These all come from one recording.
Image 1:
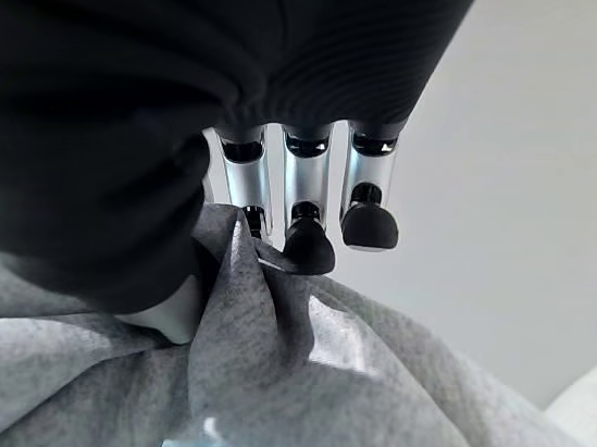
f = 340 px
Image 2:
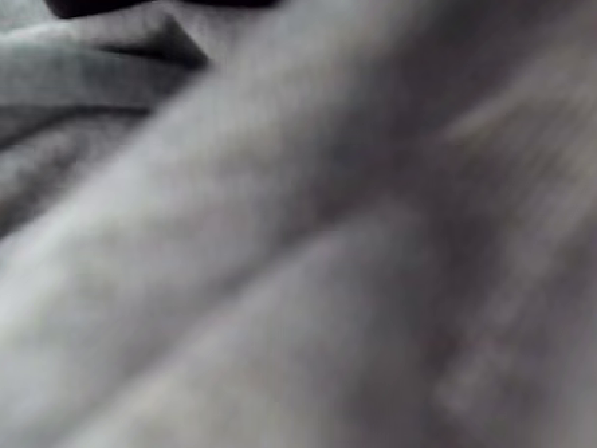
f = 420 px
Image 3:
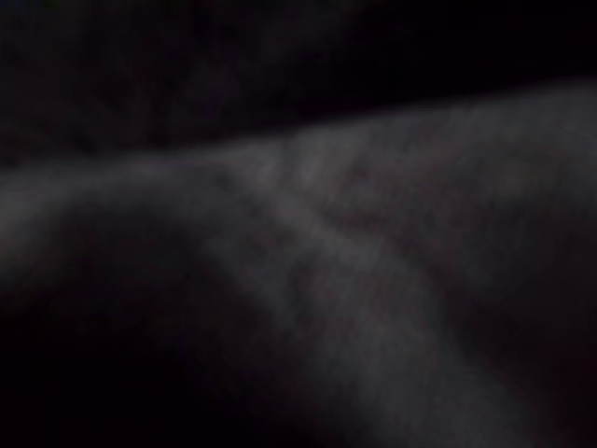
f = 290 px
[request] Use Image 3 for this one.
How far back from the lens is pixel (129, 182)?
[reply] 6.0 cm
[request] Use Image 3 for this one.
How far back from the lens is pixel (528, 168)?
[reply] 5.7 cm
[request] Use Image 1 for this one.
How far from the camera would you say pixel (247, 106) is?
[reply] 7.9 cm
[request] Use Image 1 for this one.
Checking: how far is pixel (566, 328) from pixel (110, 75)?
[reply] 64.0 cm
